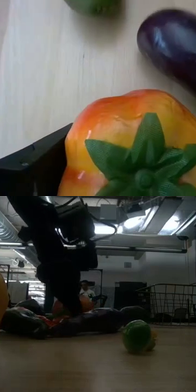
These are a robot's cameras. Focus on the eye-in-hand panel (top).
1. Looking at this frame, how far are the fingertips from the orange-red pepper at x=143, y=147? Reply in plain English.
Looks like 43 mm.
